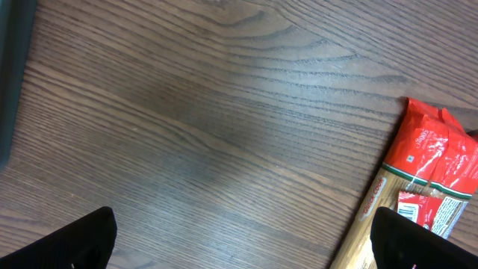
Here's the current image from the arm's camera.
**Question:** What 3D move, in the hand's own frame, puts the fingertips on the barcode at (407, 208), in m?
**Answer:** Right by 0.149 m, down by 0.080 m, forward by 0.092 m

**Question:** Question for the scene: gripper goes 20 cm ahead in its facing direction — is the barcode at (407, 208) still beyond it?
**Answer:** No

